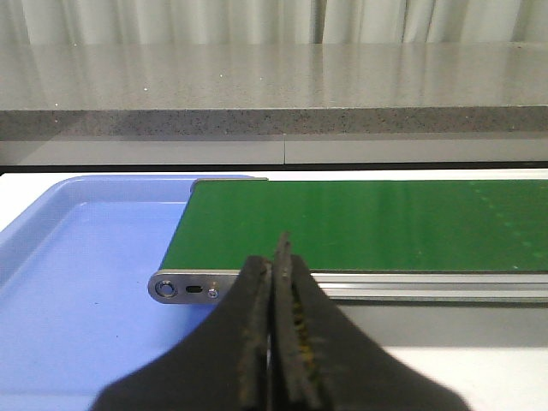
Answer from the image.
<question>what is distance of the spot at (409, 48) to the camera
In cm, please. A rough figure will do. Answer in JSON.</question>
<answer>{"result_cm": 106}</answer>
<question>The spot at (181, 104) — depth, in cm? A rough figure will do. Answer in JSON.</question>
<answer>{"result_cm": 61}</answer>
<question>Is the blue tray near (68, 291) less than 20 centimetres away from where the picture was taken? Answer in JSON.</question>
<answer>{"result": false}</answer>
